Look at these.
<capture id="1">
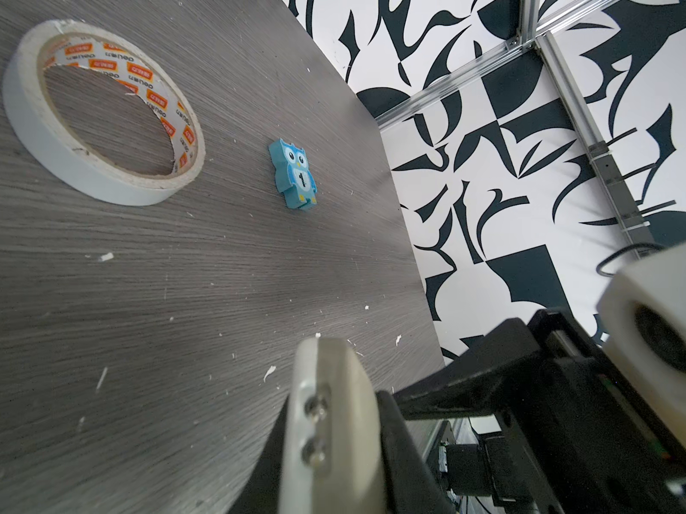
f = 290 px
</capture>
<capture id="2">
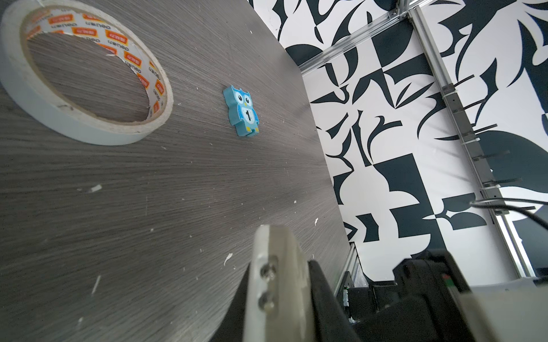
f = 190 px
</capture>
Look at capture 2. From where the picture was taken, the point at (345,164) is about 0.776 metres away.
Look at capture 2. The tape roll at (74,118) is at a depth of 0.118 metres.
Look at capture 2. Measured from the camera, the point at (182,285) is 0.171 metres away.
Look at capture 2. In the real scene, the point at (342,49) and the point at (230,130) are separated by 0.724 metres, point to point.
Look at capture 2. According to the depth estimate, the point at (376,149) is 0.721 metres from the camera.
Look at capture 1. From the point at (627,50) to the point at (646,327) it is 0.908 metres.
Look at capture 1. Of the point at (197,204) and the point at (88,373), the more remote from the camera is the point at (197,204).
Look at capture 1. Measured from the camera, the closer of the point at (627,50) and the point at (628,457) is the point at (628,457).
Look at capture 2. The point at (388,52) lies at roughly 0.700 metres from the camera.
